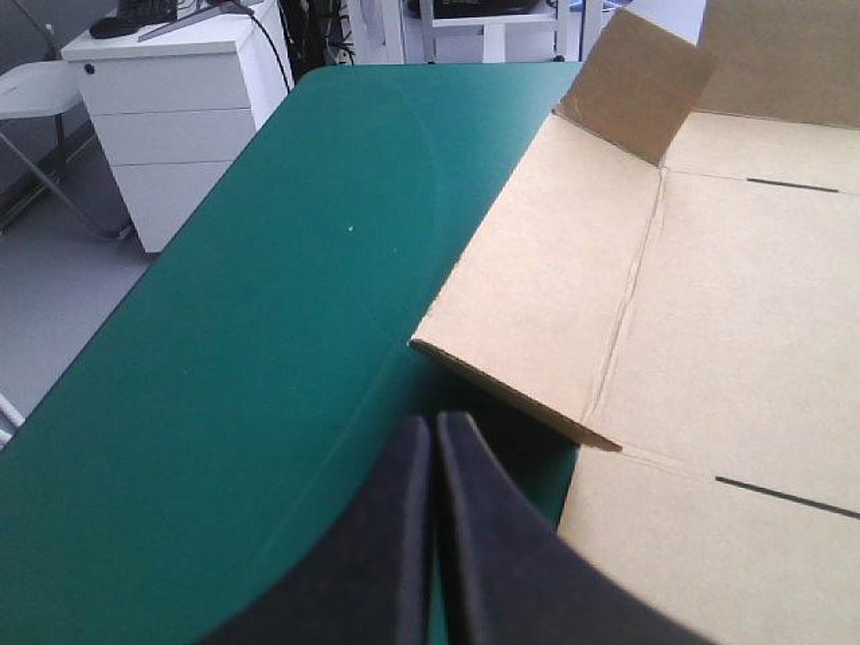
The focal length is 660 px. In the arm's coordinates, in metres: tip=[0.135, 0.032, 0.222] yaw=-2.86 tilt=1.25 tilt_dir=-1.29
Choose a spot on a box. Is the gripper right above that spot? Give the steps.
Box: pixel (652, 292)
Spot straight below the gripper: below the picture
Offset right in the picture ≈ 0.141 m
Offset up in the picture ≈ 0.240 m
Picture right, in the arm's axes = (cos(yaw), sin(yaw)) = (cos(-2.86), sin(-2.86)) = (-0.961, -0.278)
Picture up, in the arm's axes = (-sin(yaw), cos(yaw)) = (0.278, -0.961)
Move = offset right * picture right + offset up * picture up = 0.141 * (-0.961, -0.278) + 0.240 * (0.278, -0.961) = (-0.069, -0.270) m
Target = tip + move = (0.135, 0.032) + (-0.069, -0.270) = (0.066, -0.238) m
Distance to move = sqrt((-0.069)^2 + (-0.270)^2) = 0.279 m
Lined up (within 0.02 m)? 0.279 >= 0.02, so no
